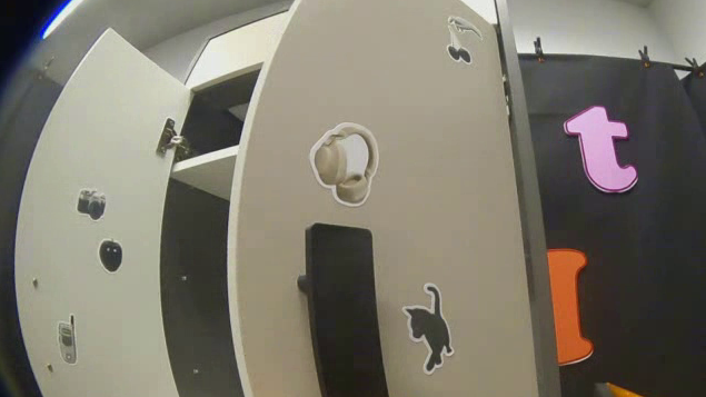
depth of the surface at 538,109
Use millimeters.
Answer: 932 mm
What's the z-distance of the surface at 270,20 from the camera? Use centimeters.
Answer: 56.2 cm
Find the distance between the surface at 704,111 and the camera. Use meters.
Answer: 0.745 m
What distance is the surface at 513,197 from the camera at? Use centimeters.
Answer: 32.9 cm
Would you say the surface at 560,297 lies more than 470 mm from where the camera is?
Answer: yes
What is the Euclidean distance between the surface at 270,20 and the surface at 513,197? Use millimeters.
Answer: 543 mm
